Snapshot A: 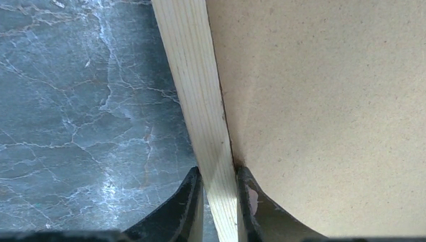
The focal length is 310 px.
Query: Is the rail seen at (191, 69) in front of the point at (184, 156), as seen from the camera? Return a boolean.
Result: true
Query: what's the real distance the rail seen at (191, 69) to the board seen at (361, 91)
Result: 7.7 cm
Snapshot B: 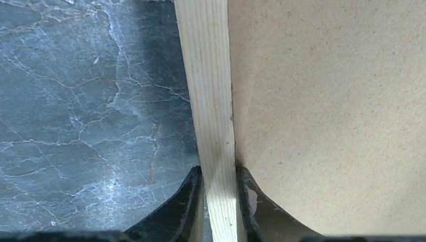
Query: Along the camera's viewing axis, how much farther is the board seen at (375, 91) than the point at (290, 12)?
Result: 2.7 cm
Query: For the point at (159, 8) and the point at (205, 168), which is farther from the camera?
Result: the point at (205, 168)
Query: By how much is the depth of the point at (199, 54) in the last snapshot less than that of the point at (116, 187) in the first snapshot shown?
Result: 5.0 cm
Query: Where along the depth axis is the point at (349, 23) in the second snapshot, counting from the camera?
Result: 11.9 cm
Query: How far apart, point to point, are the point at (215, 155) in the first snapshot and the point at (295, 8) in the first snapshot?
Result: 6.5 cm
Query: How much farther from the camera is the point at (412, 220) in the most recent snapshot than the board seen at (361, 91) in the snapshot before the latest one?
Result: 8.5 cm
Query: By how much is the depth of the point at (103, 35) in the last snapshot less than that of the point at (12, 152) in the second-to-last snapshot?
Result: 2.7 cm
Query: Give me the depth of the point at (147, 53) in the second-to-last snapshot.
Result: 11.7 cm
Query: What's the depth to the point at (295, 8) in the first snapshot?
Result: 11.2 cm
